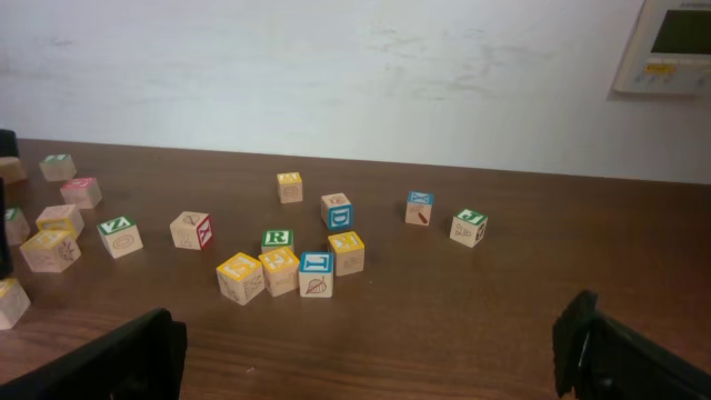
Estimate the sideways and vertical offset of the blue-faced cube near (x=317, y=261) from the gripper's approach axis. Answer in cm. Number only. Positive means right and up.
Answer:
[-3.5, -12.4]
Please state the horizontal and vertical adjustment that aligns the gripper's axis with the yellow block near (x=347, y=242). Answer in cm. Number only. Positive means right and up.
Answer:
[-0.7, -12.3]
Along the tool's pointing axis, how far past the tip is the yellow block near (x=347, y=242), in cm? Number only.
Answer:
24.6
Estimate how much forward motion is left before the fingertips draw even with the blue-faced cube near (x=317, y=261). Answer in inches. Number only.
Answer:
8.4
